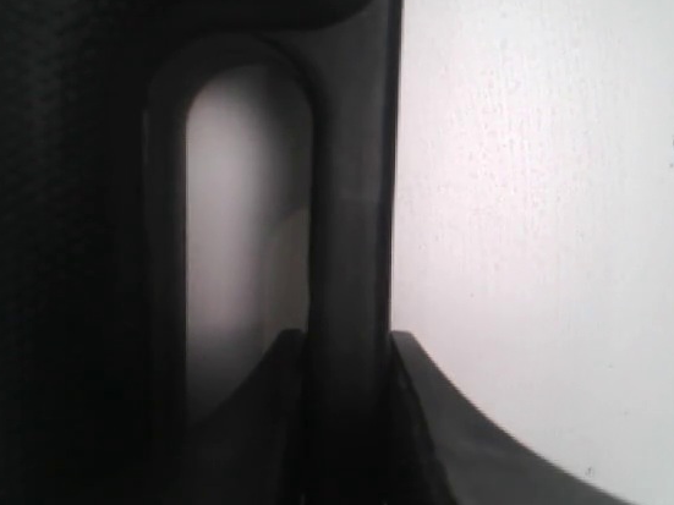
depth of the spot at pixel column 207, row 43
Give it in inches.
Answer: Around 4.2 in.
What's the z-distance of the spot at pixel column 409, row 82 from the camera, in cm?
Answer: I'd say 13.1 cm.
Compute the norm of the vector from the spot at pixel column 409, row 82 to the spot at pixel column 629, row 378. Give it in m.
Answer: roughly 0.085 m
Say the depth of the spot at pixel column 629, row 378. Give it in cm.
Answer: Roughly 14.2 cm.
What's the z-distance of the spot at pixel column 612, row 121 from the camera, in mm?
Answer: Its depth is about 134 mm.
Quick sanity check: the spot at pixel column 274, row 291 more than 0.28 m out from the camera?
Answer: nope
